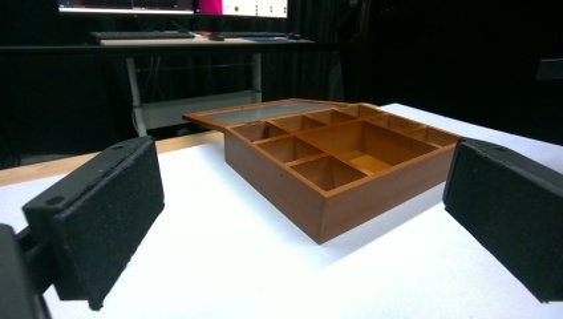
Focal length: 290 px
Between the spot at pixel (478, 53) and the box at pixel (345, 165), the more distant from the lens is the spot at pixel (478, 53).
From the camera's viewpoint, the closer of the spot at pixel (243, 205) and the spot at pixel (469, 39) is the spot at pixel (243, 205).
From the camera, the spot at pixel (367, 21) is more distant than the spot at pixel (145, 267) by 117.9 cm.
